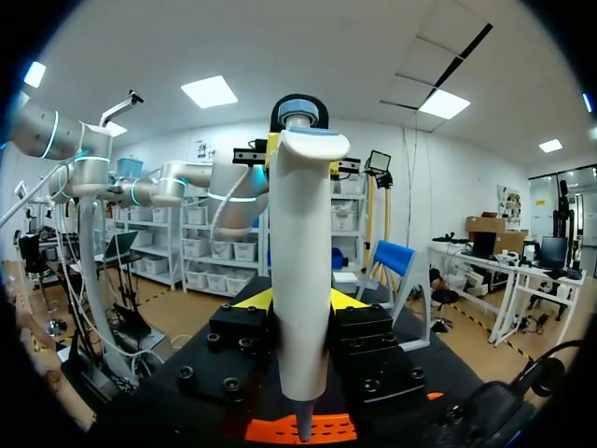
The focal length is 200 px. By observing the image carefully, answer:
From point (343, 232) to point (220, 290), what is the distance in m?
1.69

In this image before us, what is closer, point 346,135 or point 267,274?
point 267,274

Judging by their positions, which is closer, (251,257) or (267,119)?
(251,257)

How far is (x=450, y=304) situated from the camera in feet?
6.26

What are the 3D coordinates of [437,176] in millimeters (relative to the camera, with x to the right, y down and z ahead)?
(2224, -689, 2636)

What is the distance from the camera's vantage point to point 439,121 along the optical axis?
2.24 meters

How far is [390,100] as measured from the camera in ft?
6.67

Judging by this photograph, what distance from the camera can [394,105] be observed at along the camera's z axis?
6.955 feet

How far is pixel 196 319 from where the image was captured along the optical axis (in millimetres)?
1658

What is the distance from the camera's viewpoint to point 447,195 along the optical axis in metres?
2.62

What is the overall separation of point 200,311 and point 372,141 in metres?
3.26

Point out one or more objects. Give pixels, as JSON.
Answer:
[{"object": "pipette", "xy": [300, 260]}]

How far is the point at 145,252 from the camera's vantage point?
2.65m

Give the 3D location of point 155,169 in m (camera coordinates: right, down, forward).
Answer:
(-2.777, -0.929, 2.859)

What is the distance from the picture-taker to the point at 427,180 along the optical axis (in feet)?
8.68

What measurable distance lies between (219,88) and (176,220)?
196.8cm

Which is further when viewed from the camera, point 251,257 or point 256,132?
point 256,132

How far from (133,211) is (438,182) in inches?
197.99
